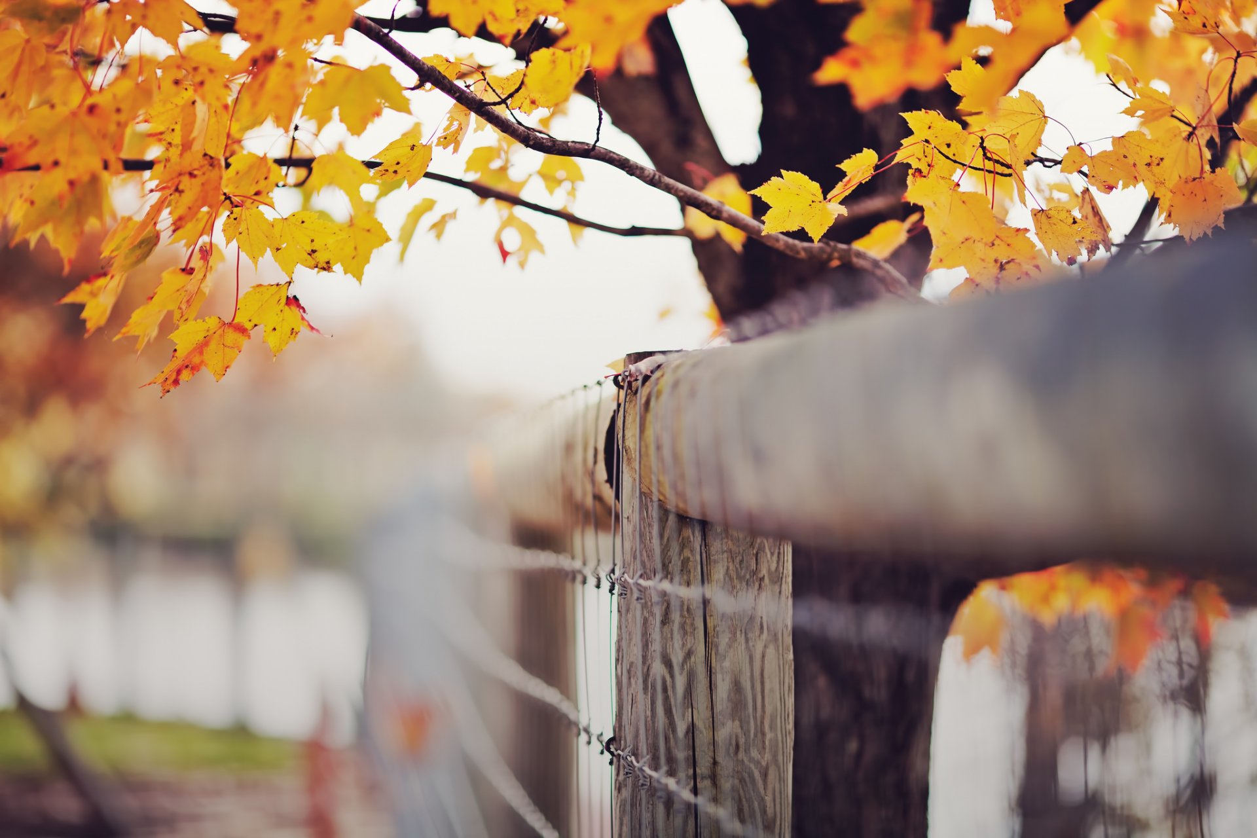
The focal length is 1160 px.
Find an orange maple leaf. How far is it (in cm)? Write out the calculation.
Location: (201, 351)
Endpoints: (145, 386), (243, 325)
Size in the image = √((243 − 145)² + (386 − 325)²) = 115 px
True size ≈ 8.0 cm
Distance from the camera = focal length × true size ÷ size in the image = 1160 × 8.0 ÷ 115 = 80.7 cm
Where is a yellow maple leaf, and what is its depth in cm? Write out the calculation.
Location: (982, 243)
Endpoints: (926, 210), (1041, 277)
Size in the image = √((1041 − 926)² + (277 − 210)²) = 133 px
True size ≈ 9.4 cm
Distance from the camera = focal length × true size ÷ size in the image = 1160 × 9.4 ÷ 133 = 82.0 cm
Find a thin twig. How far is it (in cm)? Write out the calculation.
Location: (473, 187)
Endpoints: (25, 167), (689, 232)
Size in the image = √((689 − 25)² + (232 − 167)²) = 667 px
True size ≈ 50.4 cm
Distance from the camera = focal length × true size ÷ size in the image = 1160 × 50.4 ÷ 667 = 87.7 cm
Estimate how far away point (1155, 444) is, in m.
0.386
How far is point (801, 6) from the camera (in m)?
0.984
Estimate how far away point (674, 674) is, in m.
0.698
